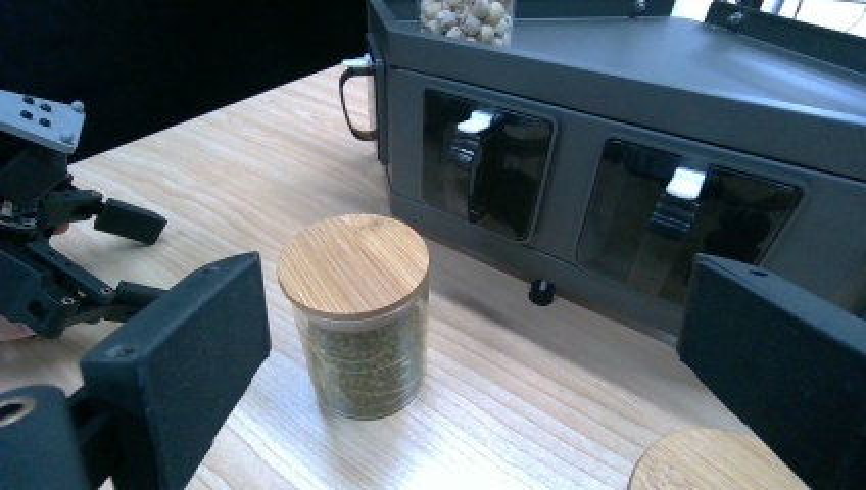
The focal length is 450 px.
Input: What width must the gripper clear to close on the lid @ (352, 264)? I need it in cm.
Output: Approximately 6.5 centimeters.
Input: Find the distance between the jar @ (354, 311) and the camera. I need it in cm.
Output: Approximately 17.4 centimeters.
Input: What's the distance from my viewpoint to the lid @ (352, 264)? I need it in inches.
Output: Approximately 7.7 inches.
